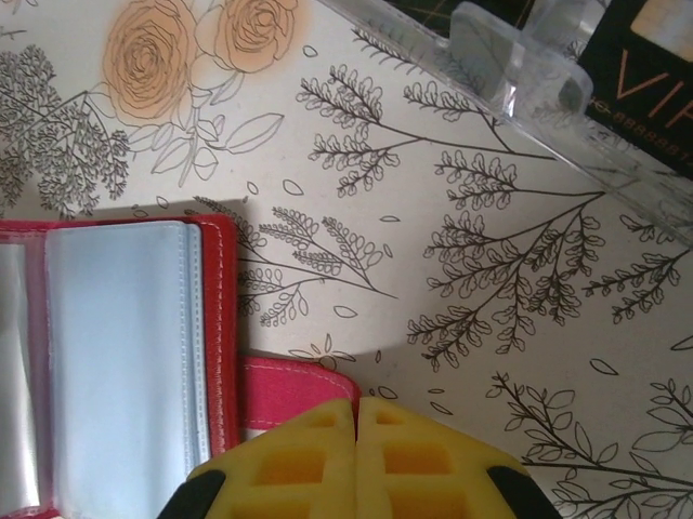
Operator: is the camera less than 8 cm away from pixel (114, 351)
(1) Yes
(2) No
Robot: 2
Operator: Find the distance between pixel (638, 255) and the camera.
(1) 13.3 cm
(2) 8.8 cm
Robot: 2
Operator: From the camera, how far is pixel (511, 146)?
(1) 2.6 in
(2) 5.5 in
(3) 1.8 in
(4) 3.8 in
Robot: 4
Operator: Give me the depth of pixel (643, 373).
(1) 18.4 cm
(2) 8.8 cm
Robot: 2
